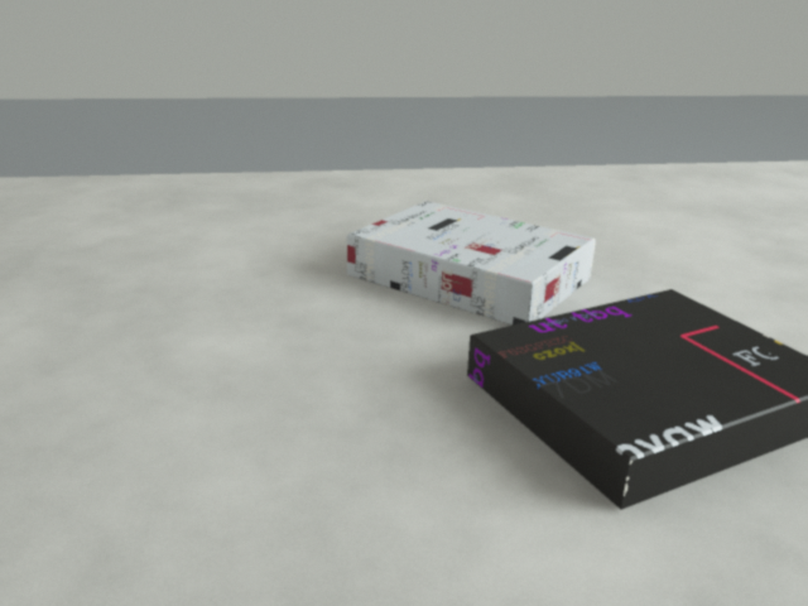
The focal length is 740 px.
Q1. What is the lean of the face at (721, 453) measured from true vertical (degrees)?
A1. 0

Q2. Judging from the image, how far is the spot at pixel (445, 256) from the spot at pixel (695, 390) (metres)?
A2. 0.143

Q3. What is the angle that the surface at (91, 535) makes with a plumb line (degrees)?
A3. 90

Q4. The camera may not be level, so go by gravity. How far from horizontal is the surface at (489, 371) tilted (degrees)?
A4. 90

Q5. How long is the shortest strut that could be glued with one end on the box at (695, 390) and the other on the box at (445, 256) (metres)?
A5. 0.024

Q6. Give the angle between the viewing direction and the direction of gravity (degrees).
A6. 65

